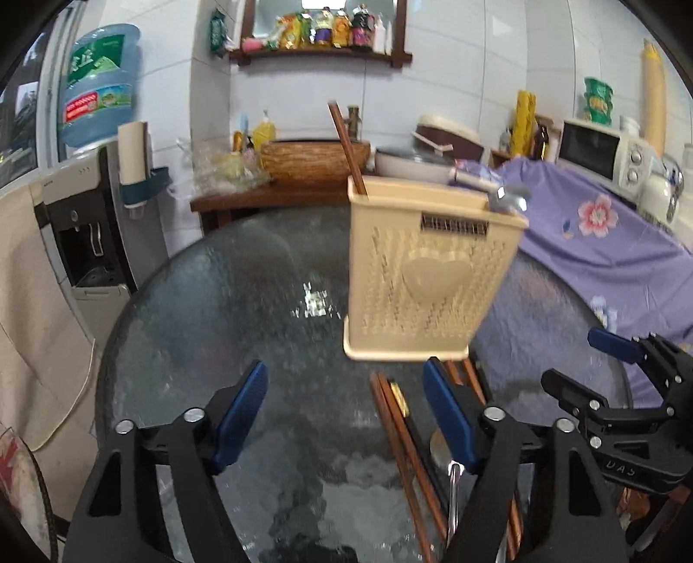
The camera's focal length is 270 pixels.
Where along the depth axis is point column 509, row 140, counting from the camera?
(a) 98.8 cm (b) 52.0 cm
a
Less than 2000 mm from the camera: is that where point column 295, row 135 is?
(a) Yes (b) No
a
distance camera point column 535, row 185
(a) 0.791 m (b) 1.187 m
a
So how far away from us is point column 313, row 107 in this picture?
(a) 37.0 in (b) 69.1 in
a
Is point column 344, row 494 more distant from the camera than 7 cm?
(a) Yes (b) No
a
